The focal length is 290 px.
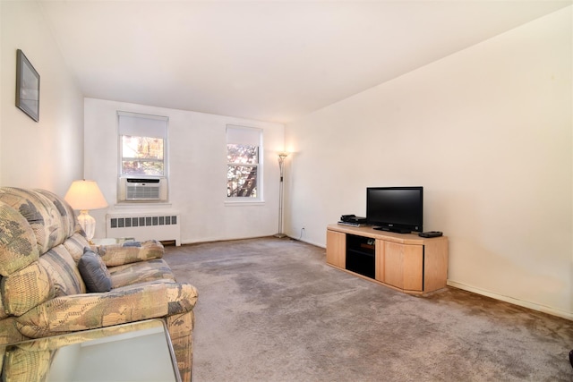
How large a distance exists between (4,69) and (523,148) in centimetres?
390

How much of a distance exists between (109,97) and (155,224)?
2.21 m

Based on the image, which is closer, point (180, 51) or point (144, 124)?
point (180, 51)

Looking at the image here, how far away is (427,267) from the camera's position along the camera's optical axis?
2889mm

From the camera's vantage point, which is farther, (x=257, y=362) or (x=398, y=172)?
(x=398, y=172)

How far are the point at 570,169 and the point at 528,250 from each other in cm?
75

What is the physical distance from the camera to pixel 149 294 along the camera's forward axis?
1.23 m

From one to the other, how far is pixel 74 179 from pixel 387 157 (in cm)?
428

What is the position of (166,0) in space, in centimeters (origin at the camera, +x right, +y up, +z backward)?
(-94, 149, -223)

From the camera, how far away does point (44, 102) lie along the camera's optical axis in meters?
2.48

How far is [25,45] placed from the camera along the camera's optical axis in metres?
2.02

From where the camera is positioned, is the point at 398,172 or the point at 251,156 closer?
the point at 398,172

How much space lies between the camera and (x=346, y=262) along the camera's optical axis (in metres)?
3.64

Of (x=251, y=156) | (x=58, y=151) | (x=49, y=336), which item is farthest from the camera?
(x=251, y=156)

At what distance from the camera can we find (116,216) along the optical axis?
4672mm

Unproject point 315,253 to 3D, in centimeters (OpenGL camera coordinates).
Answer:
(47, -101, -460)

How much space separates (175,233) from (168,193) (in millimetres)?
748

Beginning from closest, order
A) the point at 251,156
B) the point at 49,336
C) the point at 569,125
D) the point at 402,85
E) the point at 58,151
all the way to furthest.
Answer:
the point at 49,336
the point at 569,125
the point at 58,151
the point at 402,85
the point at 251,156

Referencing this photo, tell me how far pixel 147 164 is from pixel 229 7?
3.65 meters

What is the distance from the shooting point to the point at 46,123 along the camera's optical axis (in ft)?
8.29

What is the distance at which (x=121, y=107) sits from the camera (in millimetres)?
4844

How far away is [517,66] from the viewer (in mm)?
2619

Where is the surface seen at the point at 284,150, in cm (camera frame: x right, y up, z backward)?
(-5, 89, -633)
